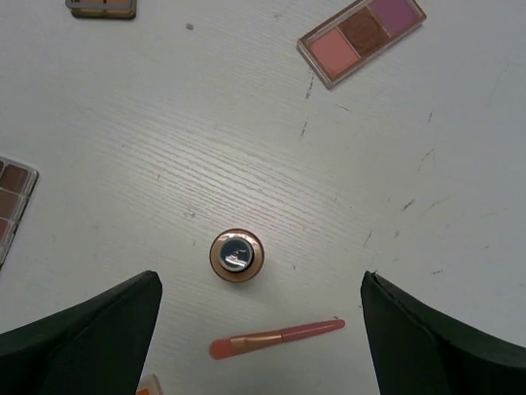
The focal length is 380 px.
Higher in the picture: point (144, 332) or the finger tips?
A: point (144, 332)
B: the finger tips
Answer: B
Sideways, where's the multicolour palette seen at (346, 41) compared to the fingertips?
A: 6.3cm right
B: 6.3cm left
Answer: A
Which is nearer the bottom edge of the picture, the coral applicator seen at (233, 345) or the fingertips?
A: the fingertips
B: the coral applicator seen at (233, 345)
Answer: B
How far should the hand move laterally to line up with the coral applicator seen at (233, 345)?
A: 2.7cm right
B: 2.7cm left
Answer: B
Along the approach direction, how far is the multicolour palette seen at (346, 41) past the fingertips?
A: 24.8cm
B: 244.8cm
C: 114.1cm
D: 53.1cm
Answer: A
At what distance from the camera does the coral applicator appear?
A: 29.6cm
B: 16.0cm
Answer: A
